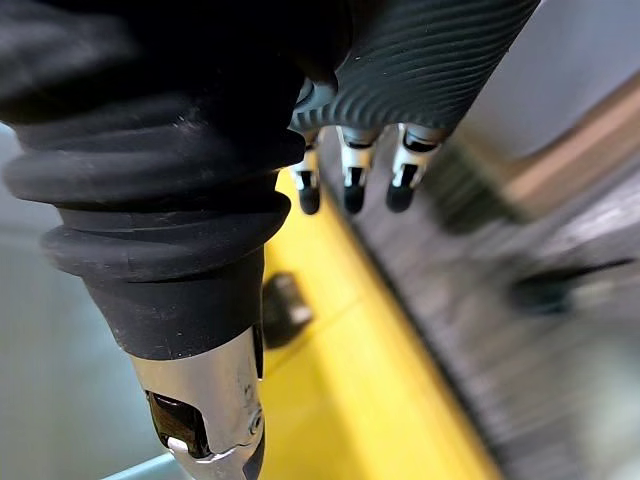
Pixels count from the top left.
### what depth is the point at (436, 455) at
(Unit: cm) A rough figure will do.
40

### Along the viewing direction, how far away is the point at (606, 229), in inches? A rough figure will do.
17

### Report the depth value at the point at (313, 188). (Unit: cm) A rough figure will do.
18

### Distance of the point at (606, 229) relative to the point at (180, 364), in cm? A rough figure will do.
59

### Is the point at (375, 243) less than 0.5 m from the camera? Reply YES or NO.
NO

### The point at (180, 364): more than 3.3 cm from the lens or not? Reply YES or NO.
YES

